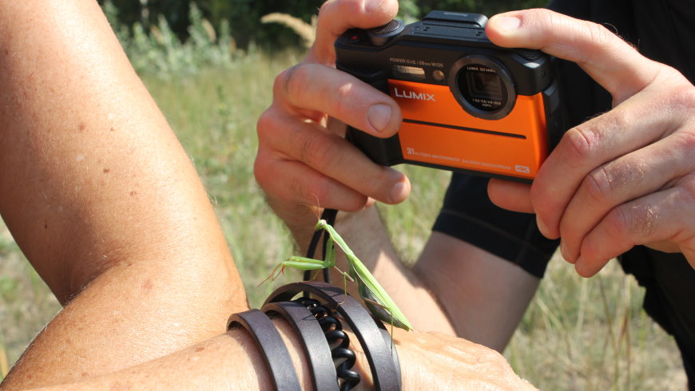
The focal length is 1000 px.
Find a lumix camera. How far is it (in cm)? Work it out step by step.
Location: (457, 96)
Opposite edges: (335, 46), (559, 137)
Apparent size = √((559 - 335)² + (137 - 46)²) = 242 px
Actual size ≈ 10.6 cm
Depth = focal length × actual size / apparent size = 1000 × 10.6 / 242 = 43.8 cm
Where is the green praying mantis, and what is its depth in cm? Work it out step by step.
Location: (353, 275)
Opposite edges: (292, 256), (411, 326)
Apparent size = √((411 - 292)² + (326 - 256)²) = 138 px
Actual size ≈ 5.9 cm
Depth = focal length × actual size / apparent size = 1000 × 5.9 / 138 = 42.8 cm
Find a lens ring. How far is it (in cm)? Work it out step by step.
Location: (484, 87)
Opposite edges: (456, 61), (509, 112)
Apparent size = √((509 - 456)² + (112 - 61)²) = 74 px
Actual size ≈ 3.2 cm
Depth = focal length × actual size / apparent size = 1000 × 3.2 / 74 = 43.2 cm
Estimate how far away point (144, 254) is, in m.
0.41
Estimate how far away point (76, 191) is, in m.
0.42
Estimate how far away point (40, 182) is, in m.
0.42
